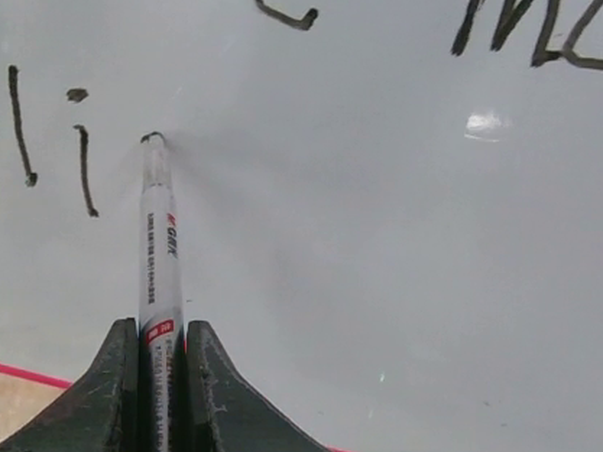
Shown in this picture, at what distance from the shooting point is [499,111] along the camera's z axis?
0.610 ft

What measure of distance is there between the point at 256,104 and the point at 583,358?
0.163 m

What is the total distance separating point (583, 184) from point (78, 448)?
0.175 metres

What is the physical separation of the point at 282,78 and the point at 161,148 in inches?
1.63

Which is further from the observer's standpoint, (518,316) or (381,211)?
(518,316)

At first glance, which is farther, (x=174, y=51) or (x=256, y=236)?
(x=256, y=236)

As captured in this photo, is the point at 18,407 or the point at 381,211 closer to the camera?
the point at 381,211

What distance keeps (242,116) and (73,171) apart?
0.061 meters

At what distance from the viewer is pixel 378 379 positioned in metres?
0.268

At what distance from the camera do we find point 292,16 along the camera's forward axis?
0.167 m

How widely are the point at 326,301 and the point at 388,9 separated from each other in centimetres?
11.1

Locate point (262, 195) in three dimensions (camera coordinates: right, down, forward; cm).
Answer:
(-1.3, -1.0, 20.6)

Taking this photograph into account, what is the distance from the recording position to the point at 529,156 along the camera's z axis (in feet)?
0.641

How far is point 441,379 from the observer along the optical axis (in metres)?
0.267

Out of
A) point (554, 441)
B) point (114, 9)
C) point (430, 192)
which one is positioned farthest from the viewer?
point (554, 441)

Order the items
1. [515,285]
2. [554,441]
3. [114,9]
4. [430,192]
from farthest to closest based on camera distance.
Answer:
[554,441], [515,285], [430,192], [114,9]

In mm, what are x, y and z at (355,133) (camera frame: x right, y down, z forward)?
(15, -27, 190)

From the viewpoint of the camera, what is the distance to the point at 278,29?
16.9 centimetres

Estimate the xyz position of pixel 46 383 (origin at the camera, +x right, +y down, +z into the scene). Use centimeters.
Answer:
(-12.2, 7.6, 28.3)

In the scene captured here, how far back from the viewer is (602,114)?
18.7 centimetres

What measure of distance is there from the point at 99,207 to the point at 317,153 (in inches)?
3.05

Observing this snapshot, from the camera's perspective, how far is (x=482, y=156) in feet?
0.642

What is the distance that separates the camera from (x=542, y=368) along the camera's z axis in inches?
10.23
